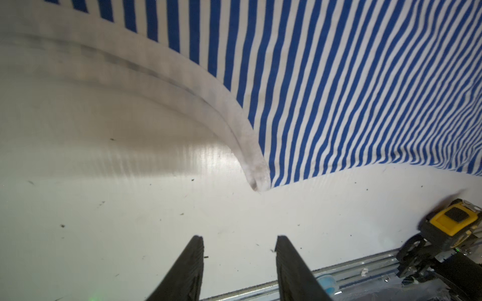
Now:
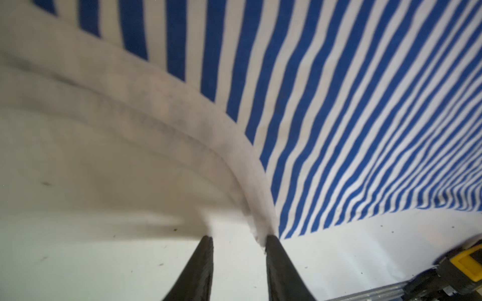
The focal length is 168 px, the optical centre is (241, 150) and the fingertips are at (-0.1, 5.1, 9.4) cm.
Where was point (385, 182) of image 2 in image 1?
[345, 138]
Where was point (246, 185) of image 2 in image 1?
[241, 139]
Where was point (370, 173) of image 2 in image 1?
[331, 130]
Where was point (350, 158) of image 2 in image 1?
[312, 118]
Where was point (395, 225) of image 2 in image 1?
[368, 182]
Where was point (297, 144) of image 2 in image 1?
[272, 107]
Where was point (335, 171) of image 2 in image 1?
[304, 128]
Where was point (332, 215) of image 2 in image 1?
[309, 166]
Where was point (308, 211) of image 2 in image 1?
[289, 162]
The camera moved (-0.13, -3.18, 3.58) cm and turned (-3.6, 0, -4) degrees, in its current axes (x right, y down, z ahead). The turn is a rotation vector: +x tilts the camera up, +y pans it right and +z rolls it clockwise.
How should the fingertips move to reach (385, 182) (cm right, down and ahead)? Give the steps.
In image 1: (345, 138)
Lens distortion: small
With the camera's turn undone = (345, 138) rotated by (3.6, 0, 4) degrees = (346, 135)
Parallax in y = 135 - 182 = -47 px
Pixels from centre = 135 - 150 = -15 px
Depth = (focal length * move down - pixels from centre * move ahead) / parallax = (168 * (-3.18) - (-15) * 3.58) / (-47) = (-534.24 - (-53.7)) / (-47) = -480.54 / (-47) = 10.2 cm
Right of the camera ≈ 8.8 cm
Down from the camera ≈ 1.8 cm
From the fingertips = (right, down, depth) - fingertips = (8.8, 1.8, 10.2) - (-0.1, 5.1, 9.4) = (8.9, -3.3, 0.8) cm
Would the fingertips close on that exact spot? no
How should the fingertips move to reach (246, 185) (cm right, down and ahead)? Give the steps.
In image 1: (241, 139)
Lens distortion: small
With the camera's turn undone = (241, 139) rotated by (3.6, 0, 4) degrees = (242, 128)
Parallax in y = 128 - 185 = -57 px
Pixels from centre = 128 - 150 = -22 px
Depth = (focal length * move down - pixels from centre * move ahead) / parallax = (168 * (-3.18) - (-22) * 3.58) / (-57) = (-534.24 - (-78.76)) / (-57) = -455.48 / (-57) = 8.0 cm
Right of the camera = (x - centre x) * depth / focal length = (246 - 241) * 8.0 / 168 = 0.2 cm
Down from the camera = (y - centre y) * depth / focal length = (185 - 150) * 8.0 / 168 = 1.7 cm
From the fingertips = (right, down, depth) - fingertips = (0.2, 1.7, 8.0) - (-0.1, 5.1, 9.4) = (0.3, -3.4, -1.4) cm
Would the fingertips close on that exact spot? no
